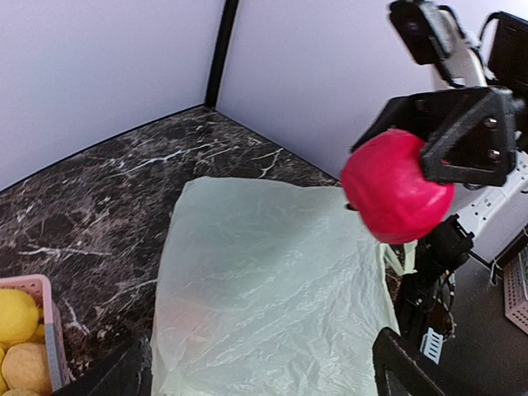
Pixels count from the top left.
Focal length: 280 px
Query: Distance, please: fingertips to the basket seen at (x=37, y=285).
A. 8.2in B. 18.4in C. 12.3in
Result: C.
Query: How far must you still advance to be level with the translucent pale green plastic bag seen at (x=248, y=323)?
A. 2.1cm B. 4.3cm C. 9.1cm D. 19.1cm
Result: D.
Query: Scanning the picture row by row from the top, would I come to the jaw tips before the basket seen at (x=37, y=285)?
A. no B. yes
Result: A.
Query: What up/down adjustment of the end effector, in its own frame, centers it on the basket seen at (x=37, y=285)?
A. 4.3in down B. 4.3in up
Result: A.
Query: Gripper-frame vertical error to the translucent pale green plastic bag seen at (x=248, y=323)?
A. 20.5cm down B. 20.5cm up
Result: A.
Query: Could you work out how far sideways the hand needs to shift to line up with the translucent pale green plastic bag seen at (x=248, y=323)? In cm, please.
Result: 1.4cm left.
